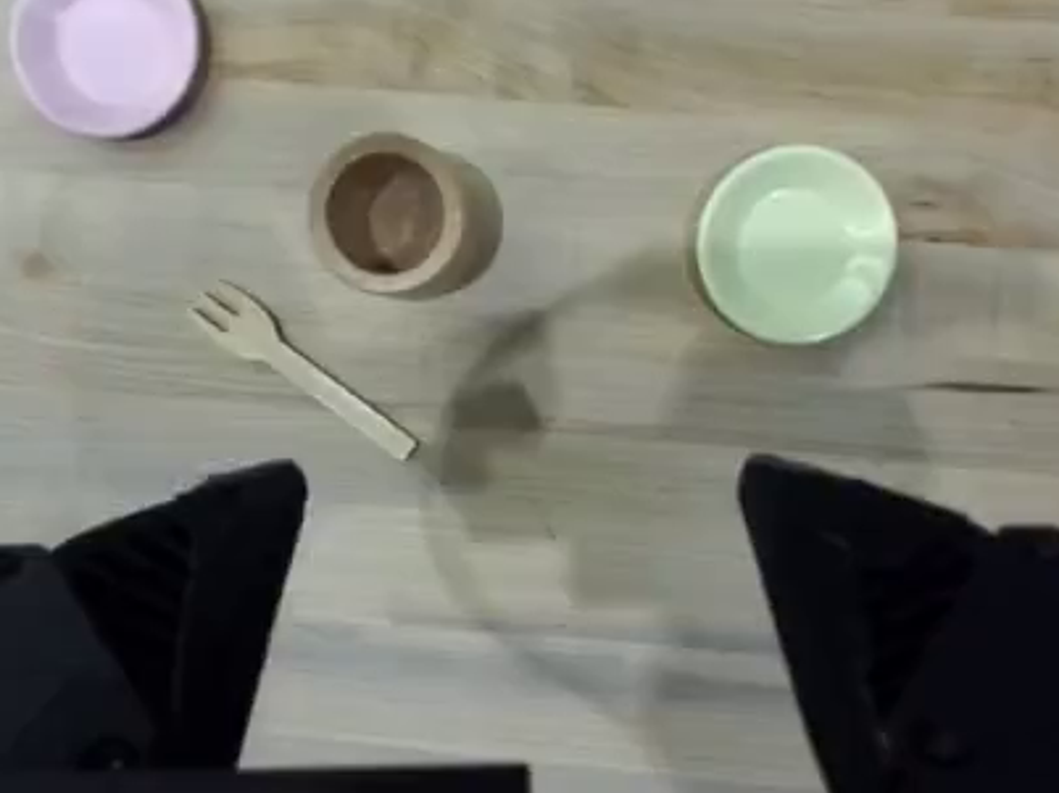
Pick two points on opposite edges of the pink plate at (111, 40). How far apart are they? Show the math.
True span: about 8.3 cm
Edge pixels: (9, 47), (206, 47)
Apparent span = 206 - 9 = 197 px
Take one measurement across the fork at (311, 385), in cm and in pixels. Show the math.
True span: about 10.7 cm
Edge pixels: (205, 292), (391, 456)
Apparent span = sqrt((391 - 205)^2 + (456 - 292)^2) = 248 px
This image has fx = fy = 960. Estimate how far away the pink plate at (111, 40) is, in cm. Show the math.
Depth = focal length * true span / apparent span = 960 * 8.3 / 197 = 40.4 cm
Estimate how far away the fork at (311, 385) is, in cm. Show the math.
Depth = focal length * true span / apparent span = 960 * 10.7 / 248 = 41.4 cm
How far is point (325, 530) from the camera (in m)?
0.421
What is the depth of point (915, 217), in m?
0.398
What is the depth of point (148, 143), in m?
0.413
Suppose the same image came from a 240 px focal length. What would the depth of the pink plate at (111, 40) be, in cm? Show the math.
Depth = focal length * true span / apparent span = 240 * 8.3 / 197 = 10.1 cm
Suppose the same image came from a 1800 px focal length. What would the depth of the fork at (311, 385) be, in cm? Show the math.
Depth = focal length * true span / apparent span = 1800 * 10.7 / 248 = 77.7 cm
